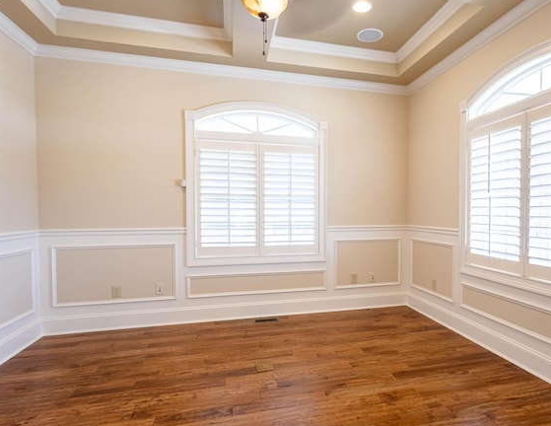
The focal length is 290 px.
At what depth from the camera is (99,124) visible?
308cm

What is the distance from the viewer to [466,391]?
1.97 m

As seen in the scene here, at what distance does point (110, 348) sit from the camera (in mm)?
2647

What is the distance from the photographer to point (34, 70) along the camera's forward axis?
295 cm

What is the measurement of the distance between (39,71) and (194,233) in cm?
220

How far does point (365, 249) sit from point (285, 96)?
2176 millimetres

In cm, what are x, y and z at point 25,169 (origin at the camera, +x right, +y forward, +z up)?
(-238, 279, 41)

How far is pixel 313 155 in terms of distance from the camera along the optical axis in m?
3.60

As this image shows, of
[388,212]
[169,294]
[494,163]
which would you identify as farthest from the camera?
[388,212]

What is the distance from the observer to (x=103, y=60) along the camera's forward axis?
3.08 m

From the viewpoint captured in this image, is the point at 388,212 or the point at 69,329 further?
the point at 388,212

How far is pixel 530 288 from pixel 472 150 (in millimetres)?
1368

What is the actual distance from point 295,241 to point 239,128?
150 centimetres

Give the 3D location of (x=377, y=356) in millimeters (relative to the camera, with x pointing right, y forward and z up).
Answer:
(887, 2466, -1257)

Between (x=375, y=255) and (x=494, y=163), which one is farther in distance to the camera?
(x=375, y=255)

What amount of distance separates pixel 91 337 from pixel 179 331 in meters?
0.85

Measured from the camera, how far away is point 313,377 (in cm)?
216

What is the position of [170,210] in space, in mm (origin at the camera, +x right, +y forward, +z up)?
(-1181, 3248, 23)

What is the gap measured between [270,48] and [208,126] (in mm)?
1074

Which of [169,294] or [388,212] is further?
[388,212]

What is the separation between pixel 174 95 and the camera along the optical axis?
3.27m

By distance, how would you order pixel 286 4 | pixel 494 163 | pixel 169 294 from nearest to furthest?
pixel 286 4, pixel 494 163, pixel 169 294

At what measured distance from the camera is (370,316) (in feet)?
11.3
